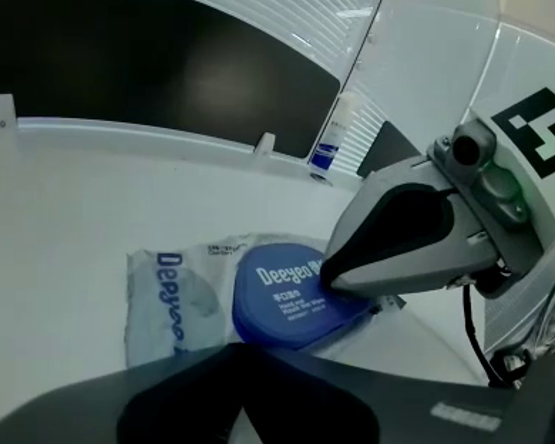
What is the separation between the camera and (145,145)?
298mm

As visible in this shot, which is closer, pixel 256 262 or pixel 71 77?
pixel 256 262

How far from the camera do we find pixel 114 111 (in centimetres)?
27.8

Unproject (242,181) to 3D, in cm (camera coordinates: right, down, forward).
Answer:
(-5.3, -6.3, 32.8)

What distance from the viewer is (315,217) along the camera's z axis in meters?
0.33

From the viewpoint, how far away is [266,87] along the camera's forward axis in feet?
1.37

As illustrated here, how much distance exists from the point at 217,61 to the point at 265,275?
1.282 feet

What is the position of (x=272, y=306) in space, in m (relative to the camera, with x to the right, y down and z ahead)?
(-0.002, 0.046, 0.112)

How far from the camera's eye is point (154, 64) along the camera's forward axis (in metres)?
0.28

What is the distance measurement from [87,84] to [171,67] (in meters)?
0.14

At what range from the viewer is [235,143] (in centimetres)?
45.6

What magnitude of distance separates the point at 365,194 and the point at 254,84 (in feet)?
1.21

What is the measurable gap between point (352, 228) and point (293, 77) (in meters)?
0.44

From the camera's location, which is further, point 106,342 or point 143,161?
point 143,161

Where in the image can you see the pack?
(174, 303)

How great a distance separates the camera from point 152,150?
11.50 inches

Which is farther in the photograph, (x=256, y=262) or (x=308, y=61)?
(x=308, y=61)

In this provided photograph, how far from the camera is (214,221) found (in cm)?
20.8
